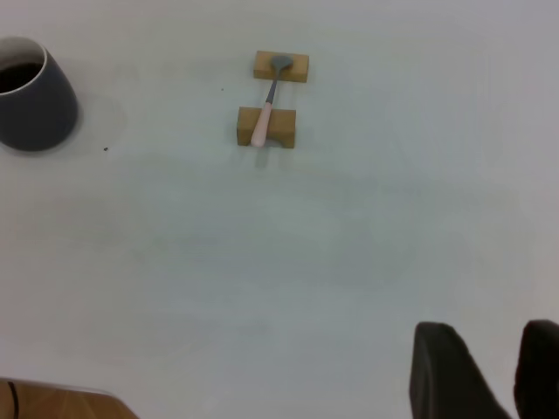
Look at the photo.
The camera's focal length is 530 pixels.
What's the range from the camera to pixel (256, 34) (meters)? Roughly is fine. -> 0.63 m
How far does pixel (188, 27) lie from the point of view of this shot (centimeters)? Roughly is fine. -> 64 cm
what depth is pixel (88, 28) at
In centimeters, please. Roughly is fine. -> 63 cm
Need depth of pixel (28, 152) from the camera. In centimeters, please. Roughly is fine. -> 55 cm
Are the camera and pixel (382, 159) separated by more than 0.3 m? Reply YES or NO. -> YES
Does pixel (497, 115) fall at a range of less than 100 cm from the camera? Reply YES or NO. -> YES
